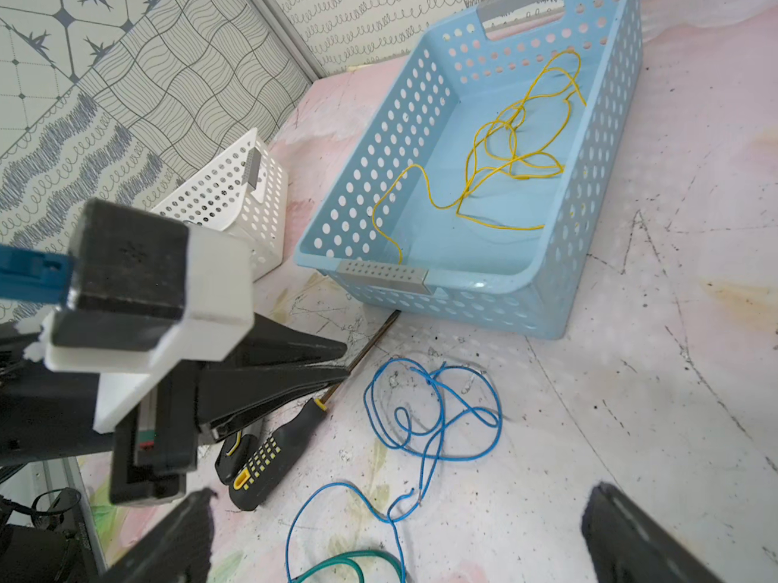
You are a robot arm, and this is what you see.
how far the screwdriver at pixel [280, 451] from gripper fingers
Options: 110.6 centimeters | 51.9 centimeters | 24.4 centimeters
24.4 centimeters
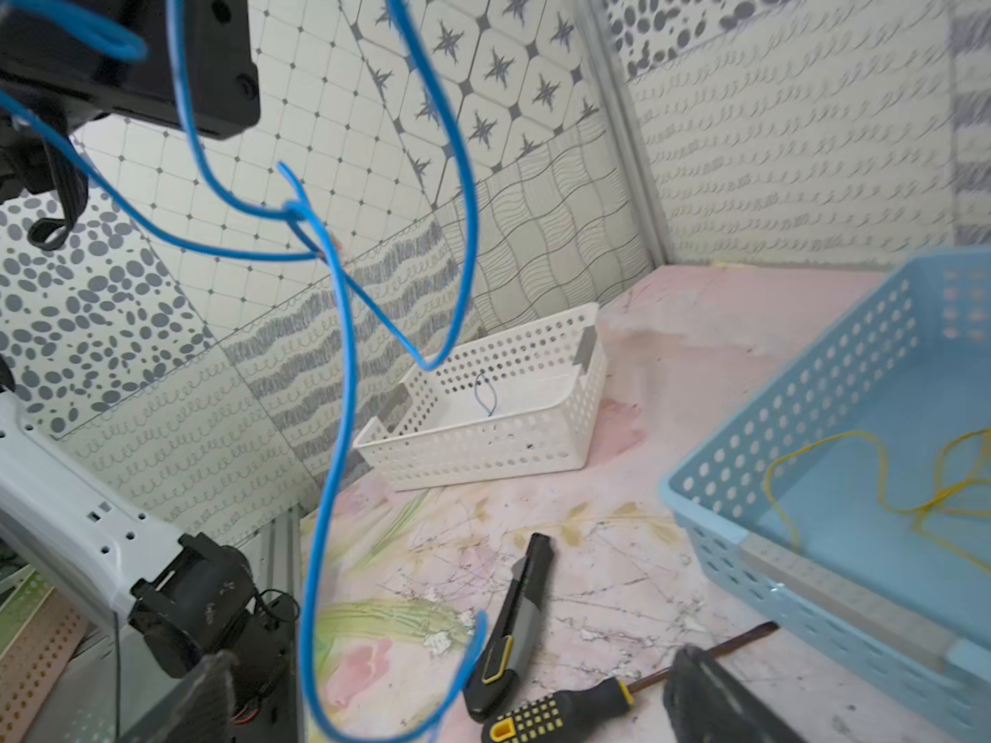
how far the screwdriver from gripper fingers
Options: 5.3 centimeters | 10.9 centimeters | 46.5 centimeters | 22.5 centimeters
22.5 centimeters
